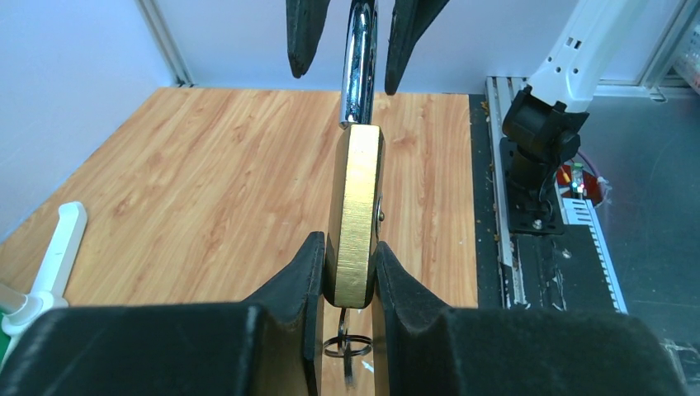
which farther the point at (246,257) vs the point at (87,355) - the point at (246,257)
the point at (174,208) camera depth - 563 mm
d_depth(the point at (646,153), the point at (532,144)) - 120 mm
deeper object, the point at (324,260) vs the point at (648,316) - the point at (648,316)
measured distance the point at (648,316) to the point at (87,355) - 512 mm
